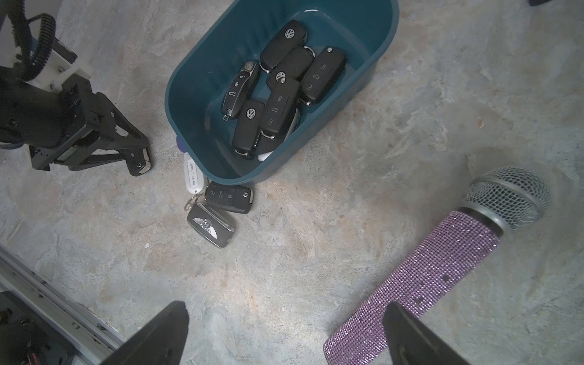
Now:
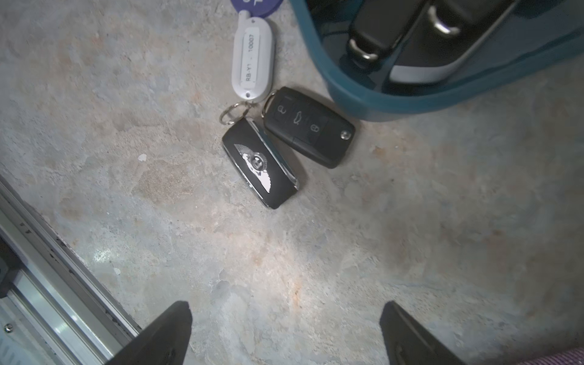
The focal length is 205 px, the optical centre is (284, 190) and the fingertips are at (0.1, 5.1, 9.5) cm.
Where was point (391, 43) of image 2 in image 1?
[253, 146]
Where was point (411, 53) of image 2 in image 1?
[263, 146]
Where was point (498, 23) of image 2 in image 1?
[293, 124]
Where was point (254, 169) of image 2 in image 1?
[205, 228]
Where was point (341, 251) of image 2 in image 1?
[268, 259]
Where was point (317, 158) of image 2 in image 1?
[236, 210]
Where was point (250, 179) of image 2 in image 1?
[205, 235]
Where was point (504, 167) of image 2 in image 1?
[330, 182]
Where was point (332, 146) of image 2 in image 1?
[241, 202]
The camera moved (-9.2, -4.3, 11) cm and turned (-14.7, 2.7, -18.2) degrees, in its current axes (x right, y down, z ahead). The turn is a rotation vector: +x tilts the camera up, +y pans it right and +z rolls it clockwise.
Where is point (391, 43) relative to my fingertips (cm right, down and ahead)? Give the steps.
Same point in image 1: (253, 146)
Lens distortion: small
Without the rotation = (253, 146) rotated by (14.7, -2.7, 18.2) degrees = (265, 76)
Shift in x = 265 − 391 = -126 px
Pixels from centre = 265 − 284 = -19 px
Depth = (focal length × move right − pixels from centre × move ahead) ÷ shift = (205 × (-9.2) − (-19) × 11) ÷ (-126) = (-1886 − (-209)) ÷ (-126) = -1677 ÷ (-126) = 13.3 cm
Right of the camera ≈ 7.0 cm
Down from the camera ≈ -8.9 cm
Offset = (right, down, depth) − fingertips = (7.0, -8.9, 13.3) − (0.1, 5.1, 9.5) = (6.9, -14.0, 3.8) cm
Between the fingers? no
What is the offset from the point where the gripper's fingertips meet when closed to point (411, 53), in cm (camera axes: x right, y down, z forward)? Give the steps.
Same point in image 1: (263, 146)
Lens distortion: small
Without the rotation = (263, 146) rotated by (14.7, -2.7, 18.2) degrees = (276, 80)
Shift in x = 276 − 411 = -135 px
Pixels from centre = 276 − 284 = -8 px
Depth = (focal length × move right − pixels from centre × move ahead) ÷ shift = (205 × (-9.2) − (-8) × 11) ÷ (-135) = (-1886 − (-88)) ÷ (-135) = -1798 ÷ (-135) = 13.3 cm
Right of the camera ≈ 8.3 cm
Down from the camera ≈ -8.4 cm
Offset = (right, down, depth) − fingertips = (8.3, -8.4, 13.3) − (0.1, 5.1, 9.5) = (8.2, -13.5, 3.8) cm
Between the fingers? no
